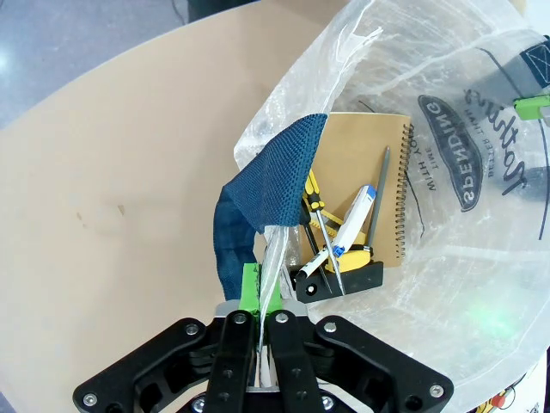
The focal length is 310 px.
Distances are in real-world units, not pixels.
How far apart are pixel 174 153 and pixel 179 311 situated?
7.75 inches

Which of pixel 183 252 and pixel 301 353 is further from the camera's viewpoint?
pixel 183 252

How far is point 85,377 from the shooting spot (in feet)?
1.074

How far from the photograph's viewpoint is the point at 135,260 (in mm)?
352

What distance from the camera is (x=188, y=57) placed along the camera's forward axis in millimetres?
371

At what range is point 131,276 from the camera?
1.150 feet

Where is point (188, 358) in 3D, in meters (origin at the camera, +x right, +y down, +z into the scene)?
(-0.033, 0.048, 0.099)

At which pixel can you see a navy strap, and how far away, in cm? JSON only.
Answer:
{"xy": [266, 180], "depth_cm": 14.0}

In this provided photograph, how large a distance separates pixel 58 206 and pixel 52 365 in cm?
22.1

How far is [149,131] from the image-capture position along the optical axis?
0.359m

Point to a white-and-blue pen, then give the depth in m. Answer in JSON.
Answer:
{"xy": [352, 222], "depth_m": 0.243}

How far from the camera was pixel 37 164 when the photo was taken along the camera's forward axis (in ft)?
1.052

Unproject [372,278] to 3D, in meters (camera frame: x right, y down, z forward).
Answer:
(0.080, 0.049, 0.260)

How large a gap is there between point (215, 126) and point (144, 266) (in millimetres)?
196

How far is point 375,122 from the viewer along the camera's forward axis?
234mm

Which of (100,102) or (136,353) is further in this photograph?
(100,102)

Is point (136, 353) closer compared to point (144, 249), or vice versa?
point (136, 353)

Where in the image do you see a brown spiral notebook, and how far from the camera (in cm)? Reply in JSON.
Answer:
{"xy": [361, 164], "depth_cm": 24.8}

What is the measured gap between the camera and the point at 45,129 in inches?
12.73

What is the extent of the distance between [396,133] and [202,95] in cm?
25.9

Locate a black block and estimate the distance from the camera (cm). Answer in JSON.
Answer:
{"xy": [361, 277], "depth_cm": 25.4}
